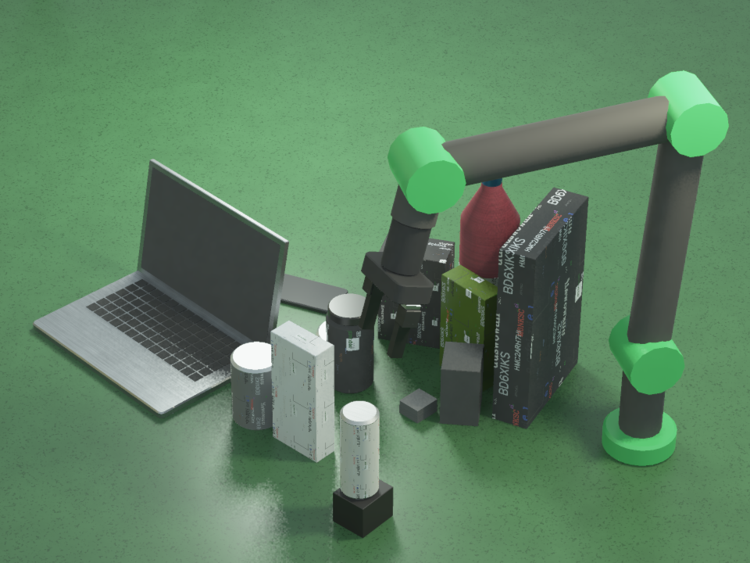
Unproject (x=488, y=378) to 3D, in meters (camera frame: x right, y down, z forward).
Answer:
(0.168, 0.143, 3.509)

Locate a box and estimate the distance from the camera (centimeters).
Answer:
(363, 510), 321.2 centimeters

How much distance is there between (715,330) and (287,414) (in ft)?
2.339

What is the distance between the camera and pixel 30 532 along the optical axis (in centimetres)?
324.6

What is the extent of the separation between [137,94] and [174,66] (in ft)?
0.380

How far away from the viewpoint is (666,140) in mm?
3097

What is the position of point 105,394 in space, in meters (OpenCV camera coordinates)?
(-0.398, 0.167, 3.505)

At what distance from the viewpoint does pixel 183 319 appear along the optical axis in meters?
3.641

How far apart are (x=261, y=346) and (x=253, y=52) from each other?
3.533 ft

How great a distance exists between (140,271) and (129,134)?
447 millimetres

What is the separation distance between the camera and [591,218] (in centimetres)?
390.6

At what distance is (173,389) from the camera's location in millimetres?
3495

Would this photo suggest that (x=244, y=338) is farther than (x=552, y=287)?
Yes

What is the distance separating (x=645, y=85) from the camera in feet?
14.008

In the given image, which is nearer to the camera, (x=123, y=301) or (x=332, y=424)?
(x=332, y=424)

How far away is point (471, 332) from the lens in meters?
3.474

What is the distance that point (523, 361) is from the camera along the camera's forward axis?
11.082ft

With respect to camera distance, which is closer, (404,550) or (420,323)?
(404,550)
